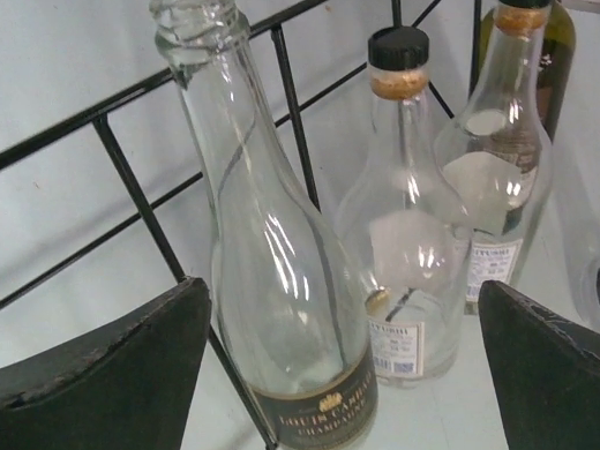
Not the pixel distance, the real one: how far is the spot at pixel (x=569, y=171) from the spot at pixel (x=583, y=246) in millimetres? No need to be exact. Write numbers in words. ninety-two millimetres
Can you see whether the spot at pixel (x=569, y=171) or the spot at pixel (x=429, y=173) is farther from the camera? the spot at pixel (x=569, y=171)
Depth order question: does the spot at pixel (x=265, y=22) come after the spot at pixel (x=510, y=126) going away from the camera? no
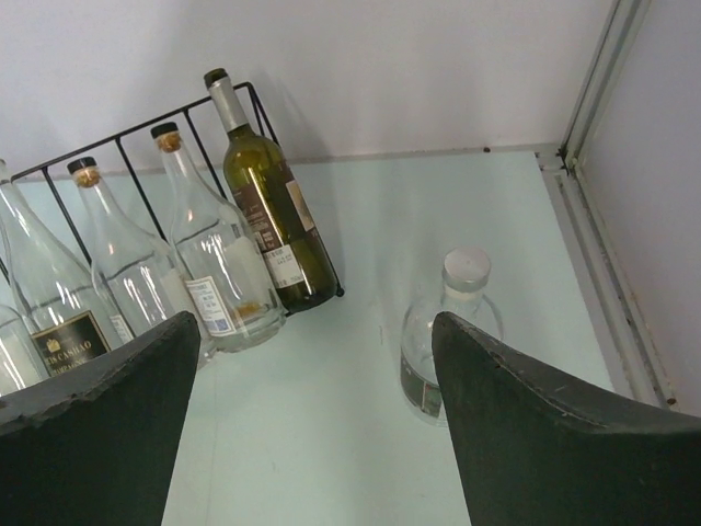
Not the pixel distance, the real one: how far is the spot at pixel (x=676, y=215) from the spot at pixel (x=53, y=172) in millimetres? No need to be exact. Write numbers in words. nine hundred thirty millimetres
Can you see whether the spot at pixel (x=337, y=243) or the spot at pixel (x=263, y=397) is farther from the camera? the spot at pixel (x=337, y=243)
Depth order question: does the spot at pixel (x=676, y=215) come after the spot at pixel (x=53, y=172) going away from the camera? no
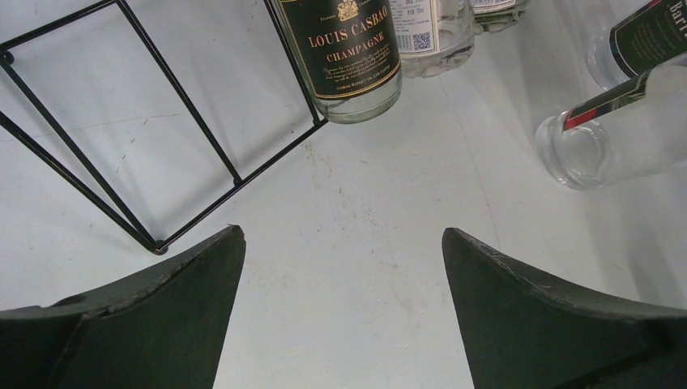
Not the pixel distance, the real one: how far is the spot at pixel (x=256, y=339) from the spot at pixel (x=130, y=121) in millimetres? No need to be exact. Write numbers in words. two hundred eight millimetres
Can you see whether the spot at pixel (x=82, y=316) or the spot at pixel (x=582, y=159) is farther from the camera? the spot at pixel (x=582, y=159)
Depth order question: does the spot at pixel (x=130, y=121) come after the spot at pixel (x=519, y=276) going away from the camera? yes
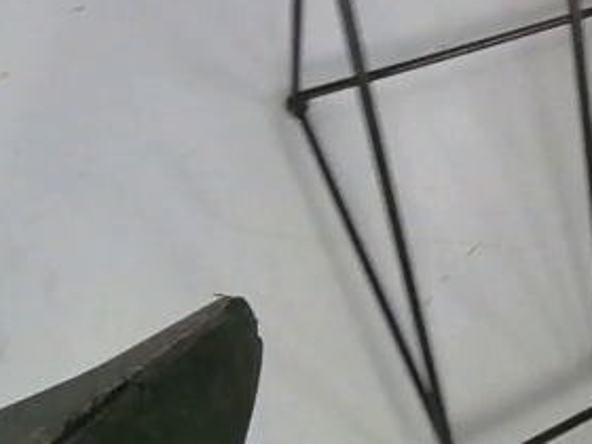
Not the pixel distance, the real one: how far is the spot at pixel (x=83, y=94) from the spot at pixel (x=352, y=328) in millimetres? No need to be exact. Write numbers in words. one hundred sixty-seven millimetres
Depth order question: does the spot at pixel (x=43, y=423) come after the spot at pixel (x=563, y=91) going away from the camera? no
